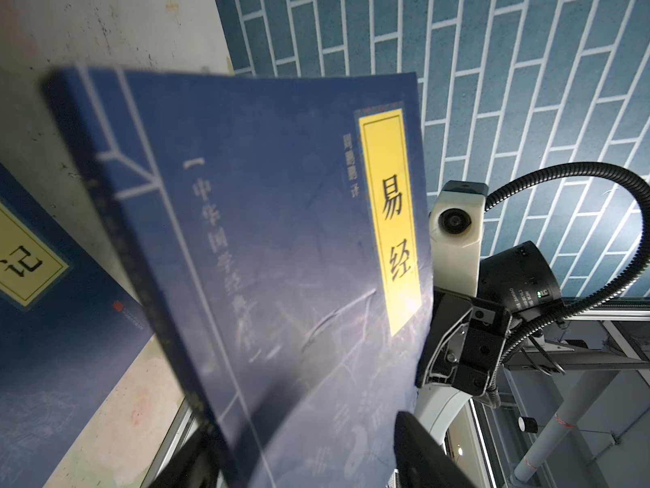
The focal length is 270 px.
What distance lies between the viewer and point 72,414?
0.527ft

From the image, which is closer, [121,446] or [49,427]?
[49,427]

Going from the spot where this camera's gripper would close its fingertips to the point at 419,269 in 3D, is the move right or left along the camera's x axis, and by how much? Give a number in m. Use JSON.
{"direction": "right", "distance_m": 0.057}

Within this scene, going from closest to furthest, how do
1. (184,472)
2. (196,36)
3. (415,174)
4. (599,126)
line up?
1. (184,472)
2. (415,174)
3. (196,36)
4. (599,126)

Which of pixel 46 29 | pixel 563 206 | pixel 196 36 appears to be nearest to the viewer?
pixel 46 29

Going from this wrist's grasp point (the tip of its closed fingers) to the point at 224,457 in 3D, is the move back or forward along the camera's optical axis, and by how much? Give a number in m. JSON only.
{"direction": "back", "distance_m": 0.023}

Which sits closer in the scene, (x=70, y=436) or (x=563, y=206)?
(x=70, y=436)

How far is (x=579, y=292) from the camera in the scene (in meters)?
0.663

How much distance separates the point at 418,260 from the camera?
0.147 meters

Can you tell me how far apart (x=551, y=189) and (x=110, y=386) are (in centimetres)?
70.4

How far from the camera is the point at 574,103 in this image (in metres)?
0.470

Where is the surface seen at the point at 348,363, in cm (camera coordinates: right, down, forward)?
(0.9, 4.3, 10.2)

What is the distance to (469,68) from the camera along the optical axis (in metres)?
0.463

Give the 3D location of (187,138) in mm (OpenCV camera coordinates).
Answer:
(-27, -19, 52)

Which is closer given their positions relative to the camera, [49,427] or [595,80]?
[49,427]

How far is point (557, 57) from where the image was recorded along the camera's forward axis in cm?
44.3

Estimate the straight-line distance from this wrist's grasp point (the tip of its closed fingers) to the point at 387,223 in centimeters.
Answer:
8.0

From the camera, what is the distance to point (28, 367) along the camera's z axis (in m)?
0.141

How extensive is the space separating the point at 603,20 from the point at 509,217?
0.284 metres

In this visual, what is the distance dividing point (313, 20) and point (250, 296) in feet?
1.685

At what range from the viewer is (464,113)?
0.495 meters

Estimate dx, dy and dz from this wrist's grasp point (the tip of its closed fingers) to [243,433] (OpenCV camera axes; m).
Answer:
(-0.014, -0.012, -0.022)

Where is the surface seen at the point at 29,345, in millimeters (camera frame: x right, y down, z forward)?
(-171, 54, 143)

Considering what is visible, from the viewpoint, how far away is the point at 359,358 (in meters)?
0.109

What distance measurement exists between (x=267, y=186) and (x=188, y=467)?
68mm

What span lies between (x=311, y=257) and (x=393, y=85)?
76 mm

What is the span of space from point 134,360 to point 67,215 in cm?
11.2
